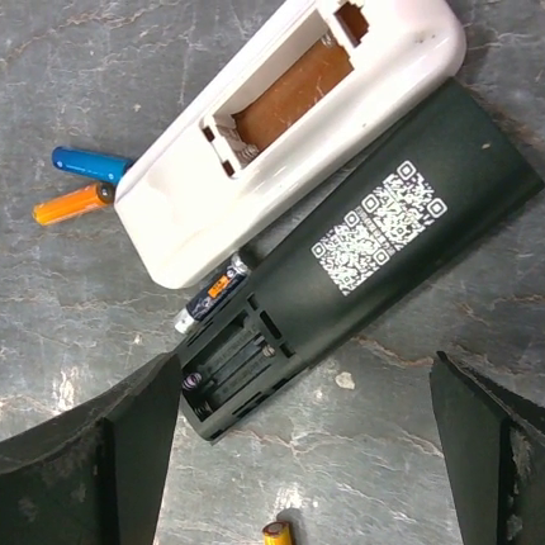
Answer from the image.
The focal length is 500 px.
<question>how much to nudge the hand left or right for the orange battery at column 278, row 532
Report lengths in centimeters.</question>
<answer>Left 1 cm.</answer>
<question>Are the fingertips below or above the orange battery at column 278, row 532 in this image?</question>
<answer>Above.</answer>
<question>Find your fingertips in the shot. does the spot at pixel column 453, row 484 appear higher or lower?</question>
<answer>Lower.</answer>
